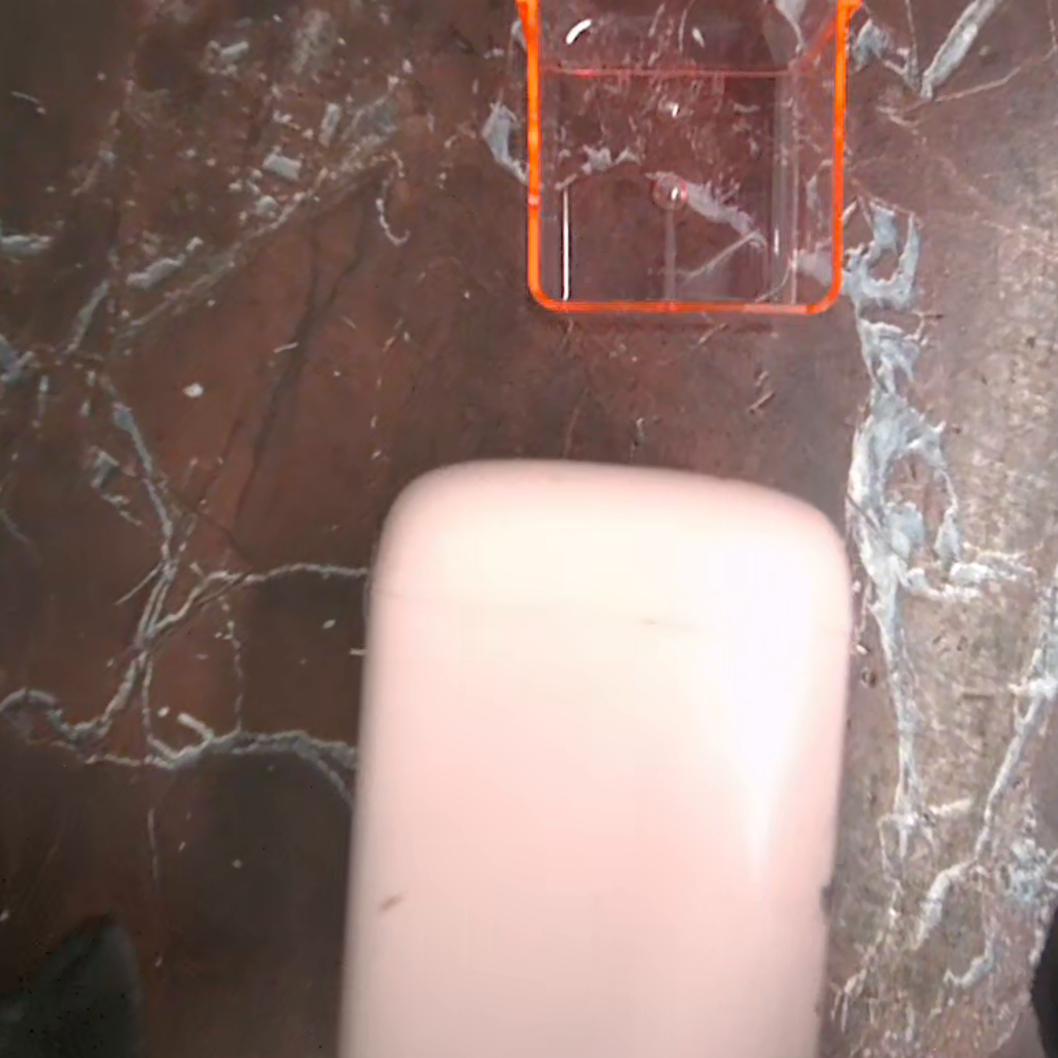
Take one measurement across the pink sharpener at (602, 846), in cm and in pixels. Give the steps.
True size ≈ 5.0 cm
Endpoints: (355, 827), (831, 864)
Size in pixels = sqrt((831 - 355)^2 + (864 - 827)^2) = 477 px
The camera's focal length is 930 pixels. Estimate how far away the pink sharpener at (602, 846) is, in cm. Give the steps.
Depth = focal length * true size / size in pixels = 930 * 5.0 / 477 = 9.7 cm
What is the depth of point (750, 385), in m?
0.178
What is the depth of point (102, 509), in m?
0.177
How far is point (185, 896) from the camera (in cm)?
17.2
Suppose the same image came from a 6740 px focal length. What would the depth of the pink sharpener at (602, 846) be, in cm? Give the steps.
Depth = focal length * true size / size in pixels = 6740 * 5.0 / 477 = 70.6 cm
